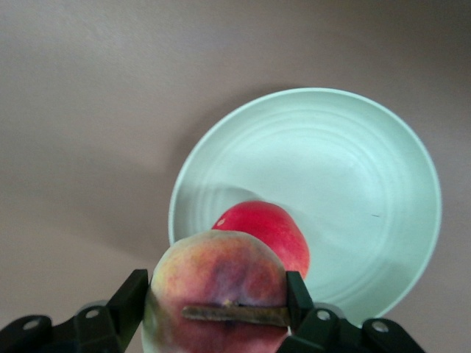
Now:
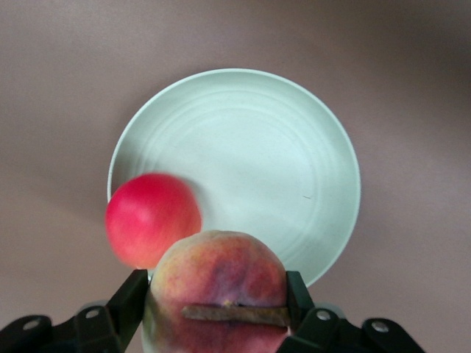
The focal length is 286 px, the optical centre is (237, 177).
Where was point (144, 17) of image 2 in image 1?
[193, 40]
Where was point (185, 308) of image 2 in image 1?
moved
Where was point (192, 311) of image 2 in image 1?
moved
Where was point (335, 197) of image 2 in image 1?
[408, 213]
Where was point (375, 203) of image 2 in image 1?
[448, 215]
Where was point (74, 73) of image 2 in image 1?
[122, 106]
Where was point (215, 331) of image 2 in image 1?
moved
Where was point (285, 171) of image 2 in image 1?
[351, 190]
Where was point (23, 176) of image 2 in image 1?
[74, 218]
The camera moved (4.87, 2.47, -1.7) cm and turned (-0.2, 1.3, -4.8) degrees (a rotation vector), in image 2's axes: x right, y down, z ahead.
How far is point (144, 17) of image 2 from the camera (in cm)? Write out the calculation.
In image 1: (193, 40)
Lens distortion: small
Corrected for the turn = (193, 40) rotated by (0.2, -1.3, 4.8) degrees = (198, 35)
Disparity in x = 198 - 144 = 54 px
Pixels from centre = 198 - 237 = -39 px
Depth = (focal length * move right - pixels from centre * move ahead) / disparity = (286 * 4.87 - (-39) * (-1.7)) / 54 = (1392.82 - 66.3) / 54 = 1326.52 / 54 = 24.6 cm
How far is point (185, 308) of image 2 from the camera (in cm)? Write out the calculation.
In image 1: it moved, so can't triangulate
Estimated depth: about 11.9 cm
